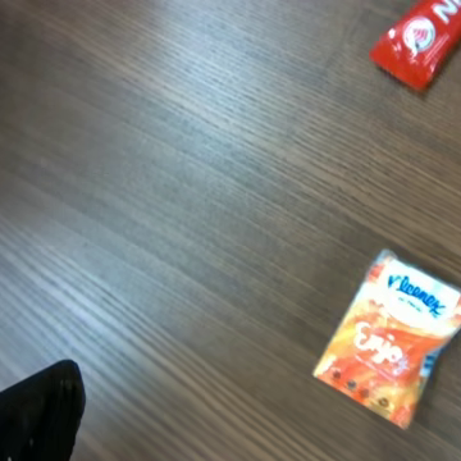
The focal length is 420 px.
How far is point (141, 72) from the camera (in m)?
0.258
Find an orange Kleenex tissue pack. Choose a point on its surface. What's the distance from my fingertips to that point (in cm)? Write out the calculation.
Where the fingertips would meet: pixel (281, 382), depth ≈ 9.5 cm
Orange Kleenex tissue pack: pixel (410, 311), depth ≈ 19.5 cm
Forward = object depth − fingertip depth = 19.5 − 9.5 = 10.0 cm
Right of the fingertips ≈ 6.0 cm
Down from the fingertips ≈ 0.4 cm
Distance = √(forward² + right² + down²) = √(10.0² + 6.0² + 0.4²) = 11.7 cm
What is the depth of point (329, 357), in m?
0.208
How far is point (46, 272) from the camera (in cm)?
27.8
